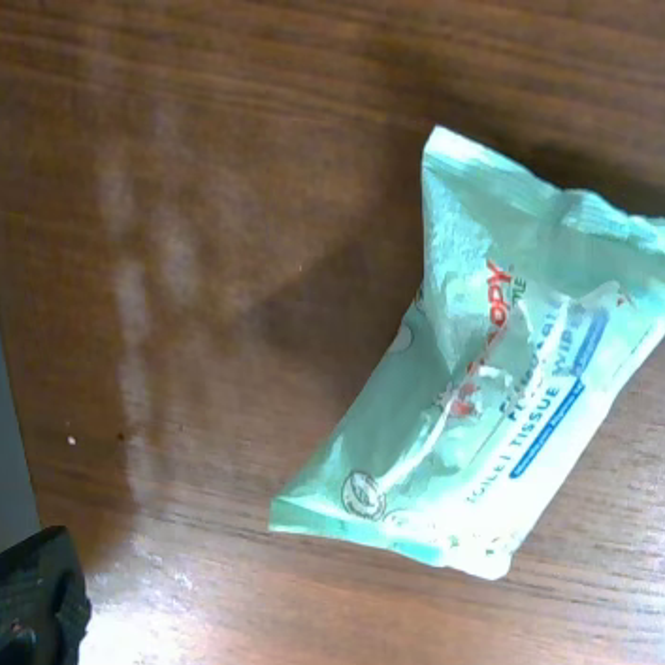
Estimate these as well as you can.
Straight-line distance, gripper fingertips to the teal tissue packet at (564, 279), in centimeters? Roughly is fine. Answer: about 8 centimeters
